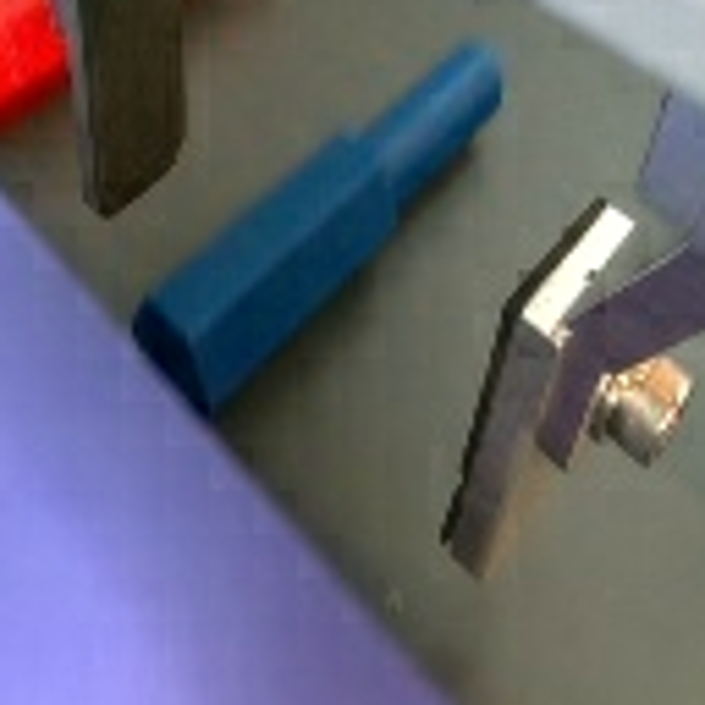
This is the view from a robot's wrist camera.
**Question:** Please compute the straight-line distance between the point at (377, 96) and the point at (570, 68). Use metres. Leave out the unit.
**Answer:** 0.053

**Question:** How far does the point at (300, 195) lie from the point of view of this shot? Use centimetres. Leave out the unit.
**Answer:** 17.4

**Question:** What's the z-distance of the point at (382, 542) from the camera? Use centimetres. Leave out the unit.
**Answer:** 15.8

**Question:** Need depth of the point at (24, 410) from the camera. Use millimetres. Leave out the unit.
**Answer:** 96

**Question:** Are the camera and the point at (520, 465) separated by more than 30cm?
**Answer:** no

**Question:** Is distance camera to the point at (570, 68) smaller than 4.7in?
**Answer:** no

